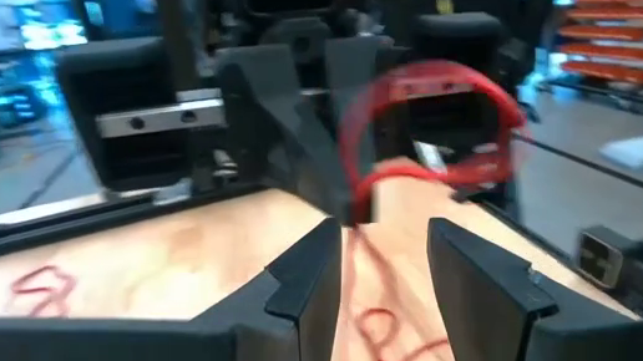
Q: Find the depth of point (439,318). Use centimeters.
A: Close to 37.7 centimeters.
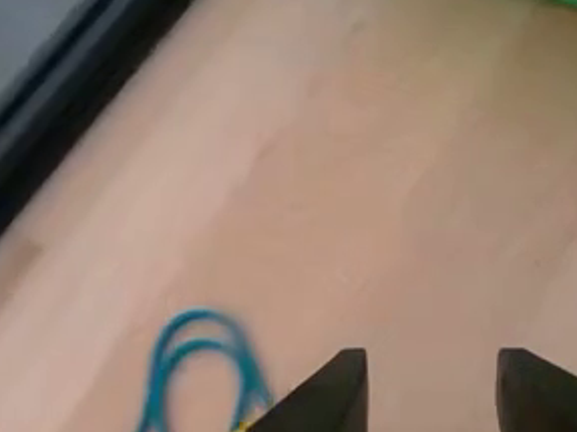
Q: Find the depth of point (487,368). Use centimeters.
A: Close to 15.5 centimeters.
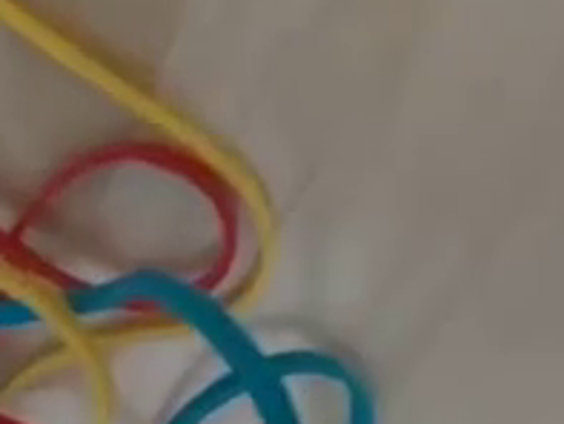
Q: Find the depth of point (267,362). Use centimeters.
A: Close to 12.6 centimeters.
